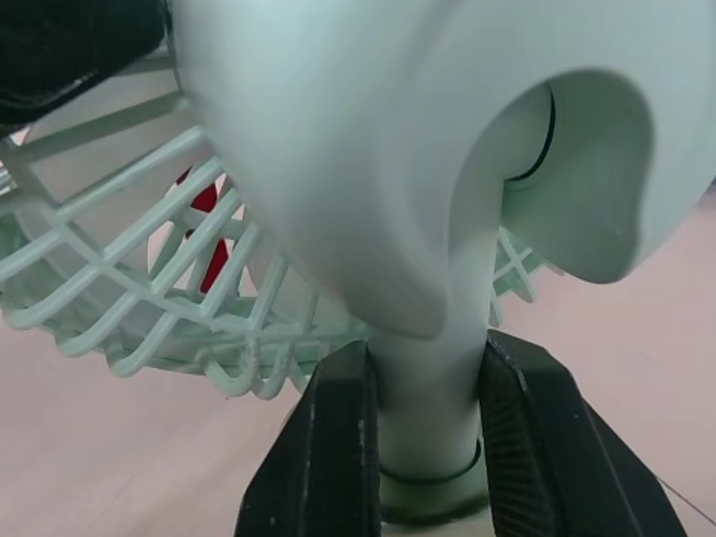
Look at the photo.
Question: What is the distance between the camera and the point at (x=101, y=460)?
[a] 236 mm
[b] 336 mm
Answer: a

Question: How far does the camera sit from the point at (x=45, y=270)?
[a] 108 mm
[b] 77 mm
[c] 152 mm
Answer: b

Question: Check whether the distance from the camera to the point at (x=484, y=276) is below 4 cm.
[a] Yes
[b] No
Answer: b

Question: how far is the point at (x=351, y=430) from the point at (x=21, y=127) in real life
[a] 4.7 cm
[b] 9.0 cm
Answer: a

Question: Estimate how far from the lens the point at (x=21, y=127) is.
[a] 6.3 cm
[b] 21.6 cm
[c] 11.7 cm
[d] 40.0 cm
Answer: a

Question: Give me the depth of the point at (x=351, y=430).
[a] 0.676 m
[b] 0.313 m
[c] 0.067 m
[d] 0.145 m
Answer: c

